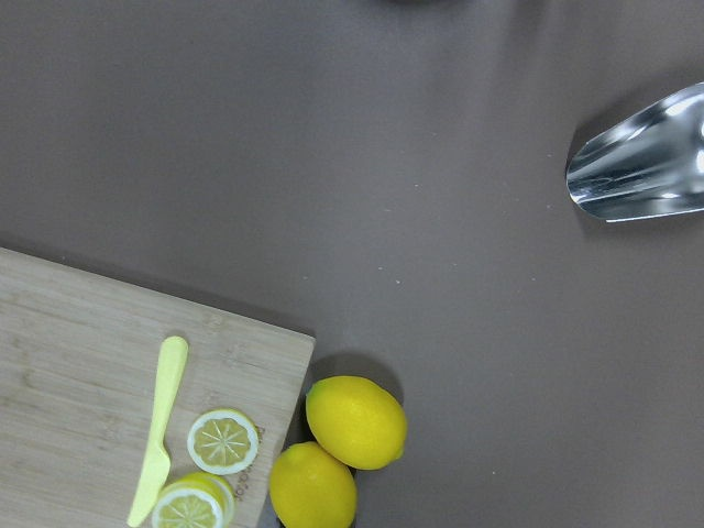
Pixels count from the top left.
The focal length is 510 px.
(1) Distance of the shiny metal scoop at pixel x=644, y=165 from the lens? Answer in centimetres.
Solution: About 41.5 centimetres.
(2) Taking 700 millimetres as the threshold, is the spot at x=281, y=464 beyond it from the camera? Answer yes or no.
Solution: No.
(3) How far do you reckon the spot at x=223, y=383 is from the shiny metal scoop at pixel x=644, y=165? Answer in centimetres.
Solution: About 39.0 centimetres.
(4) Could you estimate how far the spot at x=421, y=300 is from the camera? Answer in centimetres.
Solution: About 44.1 centimetres.
